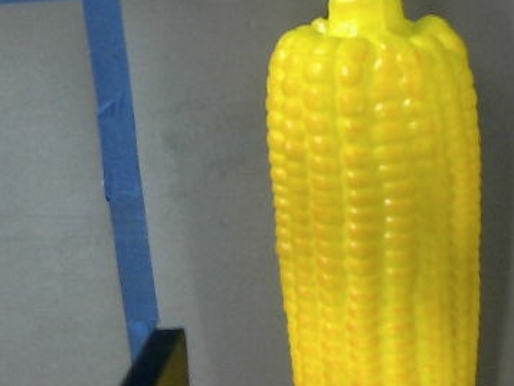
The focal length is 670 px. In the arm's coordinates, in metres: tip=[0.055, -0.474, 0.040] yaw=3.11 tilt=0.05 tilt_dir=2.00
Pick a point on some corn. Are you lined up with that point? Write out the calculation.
Corn: at (370, 91)
Going straight down, the gripper lands at: (386, 340)
Error right in the picture ≈ -0.003 m
Error up in the picture ≈ 0.062 m
Picture right, in the arm's axes = (cos(yaw), sin(yaw)) = (cos(3.11), sin(3.11)) = (-1.000, 0.032)
Picture up, in the arm's axes = (-sin(yaw), cos(yaw)) = (-0.032, -1.000)
Move = error right × picture right + error up × picture up = -0.003 × (-1.000, 0.032) + 0.062 × (-0.032, -1.000) = (0.001, -0.062) m
Target = tip + move = (0.055, -0.474) + (0.001, -0.062) = (0.056, -0.536) m
Length of the move = √(0.001² + (-0.062)²) = 0.062 m
Lined up (within 0.02 m)? 0.062 ≥ 0.02, so no
